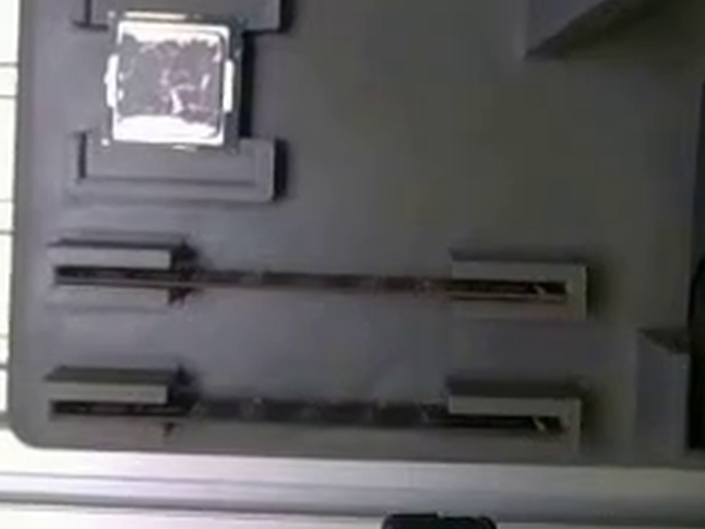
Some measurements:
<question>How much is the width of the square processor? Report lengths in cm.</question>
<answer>3.6</answer>
